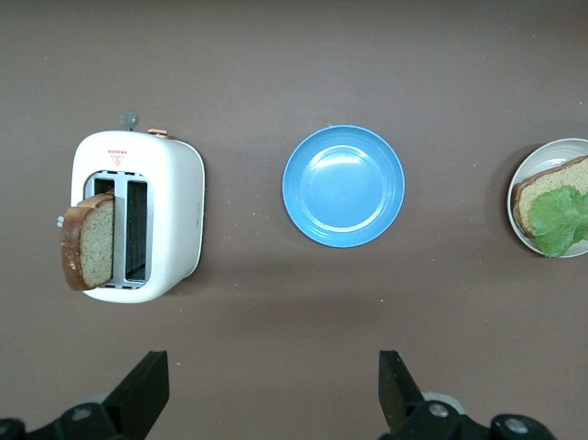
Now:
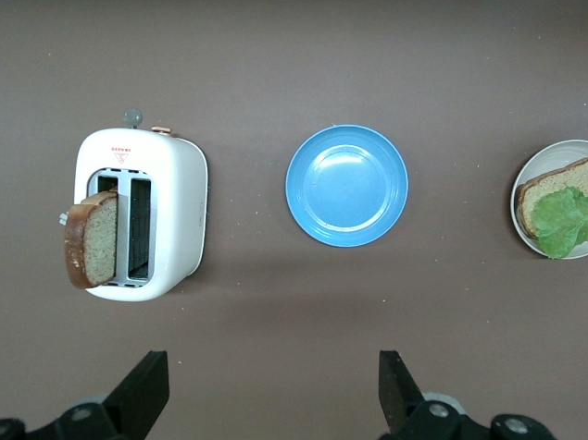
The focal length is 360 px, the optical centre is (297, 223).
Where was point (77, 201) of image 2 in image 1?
[73, 204]
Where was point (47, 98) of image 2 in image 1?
[44, 101]
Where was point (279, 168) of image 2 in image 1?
[275, 169]
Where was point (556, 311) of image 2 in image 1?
[553, 309]
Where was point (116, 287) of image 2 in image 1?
[113, 289]
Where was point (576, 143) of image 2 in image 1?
[572, 142]
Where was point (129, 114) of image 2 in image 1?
[125, 116]
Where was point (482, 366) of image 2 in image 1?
[481, 365]
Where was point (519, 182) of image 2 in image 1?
[515, 181]
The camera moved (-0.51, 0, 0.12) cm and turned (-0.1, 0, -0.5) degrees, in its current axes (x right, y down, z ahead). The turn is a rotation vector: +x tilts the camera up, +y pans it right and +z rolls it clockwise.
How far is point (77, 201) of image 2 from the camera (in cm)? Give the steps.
Match in image 1: (73, 204)
Lens distortion: small
Without the rotation = (73, 204) rotated by (0.1, 0, 0.5) degrees = (73, 201)
Parallax in x = 73 - 77 = -4 px, too small to triangulate
Depth by eye ≈ 44.5 cm
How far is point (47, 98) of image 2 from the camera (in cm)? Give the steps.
Match in image 1: (44, 101)
Lens distortion: small
Without the rotation = (44, 101) rotated by (0.1, 0, 0.5) degrees = (45, 98)
Parallax in x = 45 - 47 = -2 px, too small to triangulate
Depth by eye ≈ 58.4 cm
